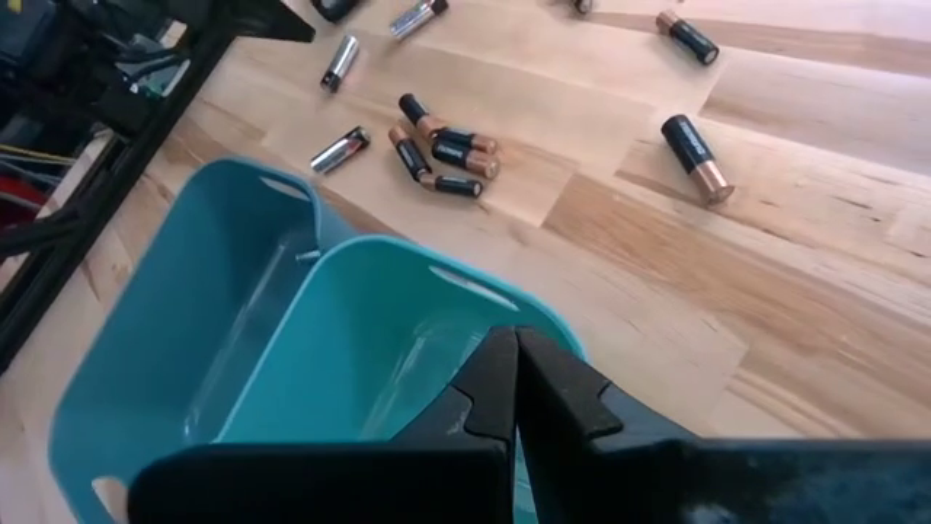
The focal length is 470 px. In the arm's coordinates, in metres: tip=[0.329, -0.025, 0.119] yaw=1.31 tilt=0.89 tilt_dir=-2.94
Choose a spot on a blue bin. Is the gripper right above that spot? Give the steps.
Blue bin: at (156, 384)
Going straight down, the gripper lands at: (636, 405)
Offset right in the image ~ -0.300 m
Offset up in the image ~ 0.023 m
Image right, in the arm's axes = (cos(yaw), sin(yaw)) = (cos(1.31), sin(1.31)) = (0.258, 0.966)
Image up, in the arm's axes = (-sin(yaw), cos(yaw)) = (-0.966, 0.258)
Move = offset right * image right + offset up * image up = -0.300 * (0.258, 0.966) + 0.023 * (-0.966, 0.258) = (-0.100, -0.284) m
Target = tip + move = (0.329, -0.025) + (-0.100, -0.284) = (0.229, -0.309) m
Distance to move = sqrt((-0.100)**2 + (-0.284)**2) = 0.301 m
Lined up (within 0.02 m)? 0.301 >= 0.02, so no
